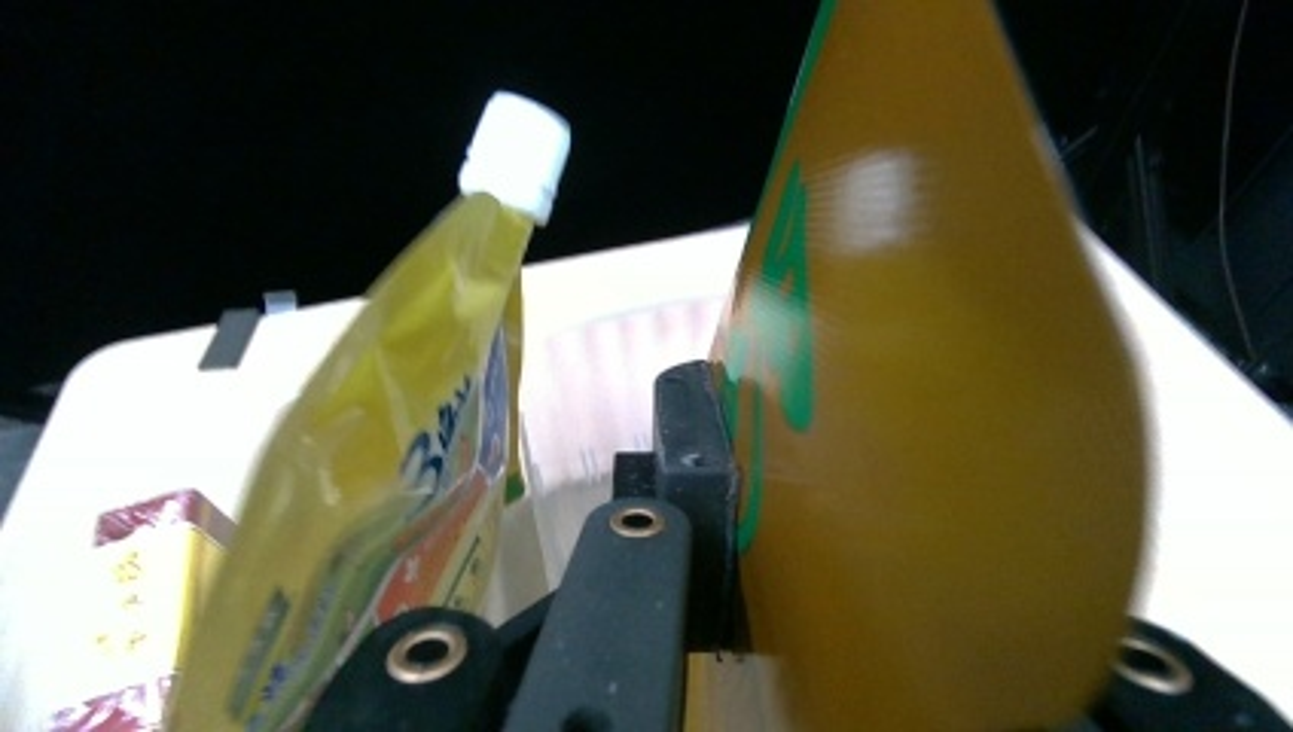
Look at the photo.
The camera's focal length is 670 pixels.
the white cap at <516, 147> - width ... 21 millimetres.
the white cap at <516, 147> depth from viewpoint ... 143 millimetres.
